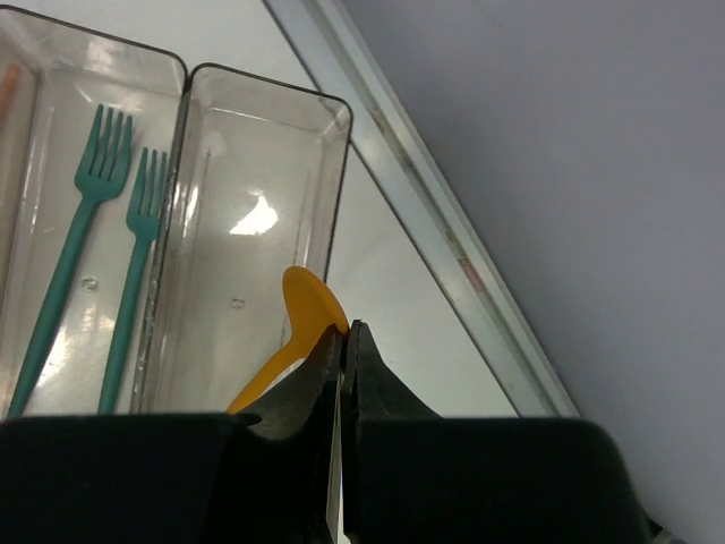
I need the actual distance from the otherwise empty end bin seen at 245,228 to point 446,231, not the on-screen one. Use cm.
approximately 14.2cm

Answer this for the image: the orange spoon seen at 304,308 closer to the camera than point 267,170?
yep

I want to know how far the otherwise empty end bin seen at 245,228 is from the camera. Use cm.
approximately 26.9cm

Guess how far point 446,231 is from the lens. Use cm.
approximately 32.4cm

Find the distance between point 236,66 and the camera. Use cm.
approximately 26.5cm

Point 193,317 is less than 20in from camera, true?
yep

